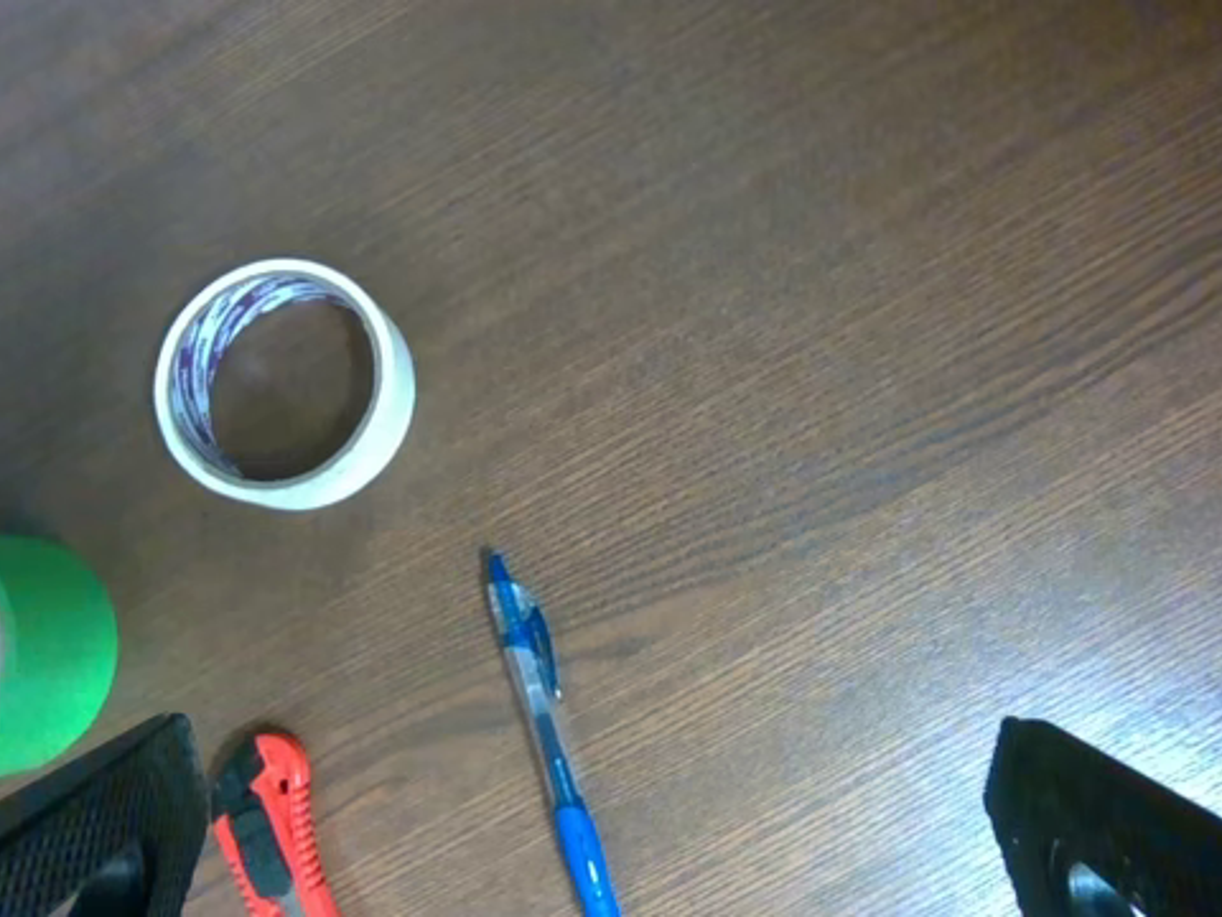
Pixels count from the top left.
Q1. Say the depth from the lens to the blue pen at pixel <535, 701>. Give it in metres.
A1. The depth is 0.288 m.

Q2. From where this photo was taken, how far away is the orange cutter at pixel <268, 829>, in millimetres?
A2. Roughly 282 mm from the viewpoint.

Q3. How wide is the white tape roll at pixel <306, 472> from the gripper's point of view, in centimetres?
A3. Around 9.0 cm, I'd say.

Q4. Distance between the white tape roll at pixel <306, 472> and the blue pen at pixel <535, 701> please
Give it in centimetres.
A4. approx 11.3 cm

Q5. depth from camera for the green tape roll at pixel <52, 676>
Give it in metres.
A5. Maybe 0.276 m.

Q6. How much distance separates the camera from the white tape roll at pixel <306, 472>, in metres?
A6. It's roughly 0.289 m from the lens.

